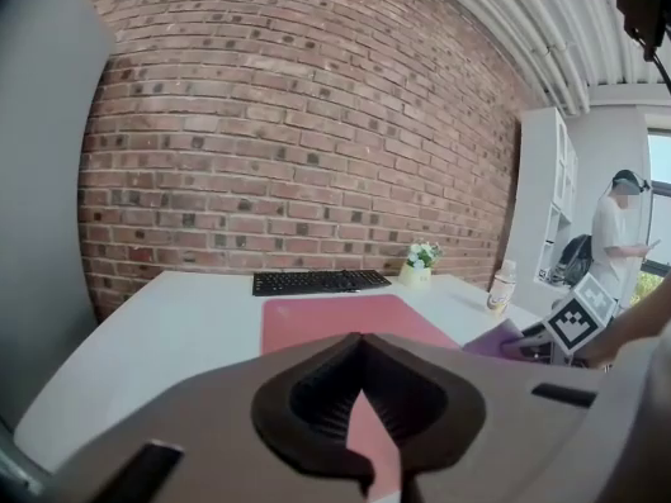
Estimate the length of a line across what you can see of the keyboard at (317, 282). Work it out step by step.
Physical span ≈ 42.9 cm
Endpoints: (252, 284), (387, 280)
Span in the image = √((387 − 252)² + (284 − 280)²) = 135 px
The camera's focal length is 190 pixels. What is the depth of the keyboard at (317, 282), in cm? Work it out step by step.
Distance = focal length × physical span / span in the image = 190 × 42.9 / 135 = 60.4 cm
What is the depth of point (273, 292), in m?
0.475
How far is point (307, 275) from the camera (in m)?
0.600
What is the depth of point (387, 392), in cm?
8.0
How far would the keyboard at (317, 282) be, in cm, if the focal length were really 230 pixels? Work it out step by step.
Distance = focal length × physical span / span in the image = 230 × 42.9 / 135 = 73.1 cm
